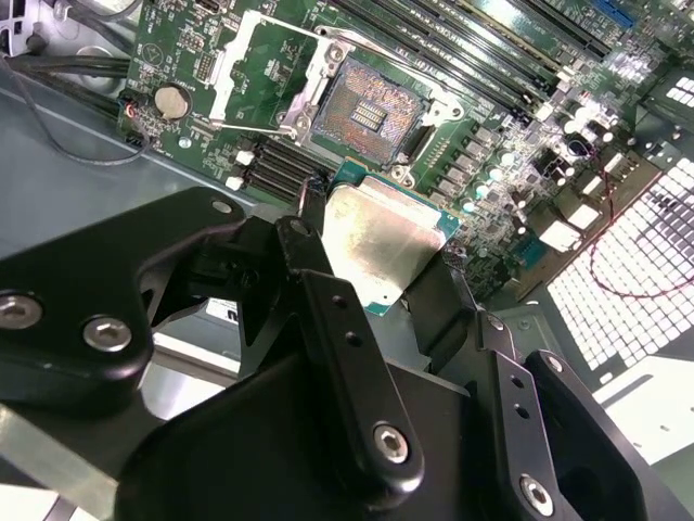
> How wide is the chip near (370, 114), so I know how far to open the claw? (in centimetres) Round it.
6
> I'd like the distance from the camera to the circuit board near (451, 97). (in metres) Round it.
0.26
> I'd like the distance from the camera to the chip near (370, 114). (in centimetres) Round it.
27
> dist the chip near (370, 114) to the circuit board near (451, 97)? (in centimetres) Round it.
5
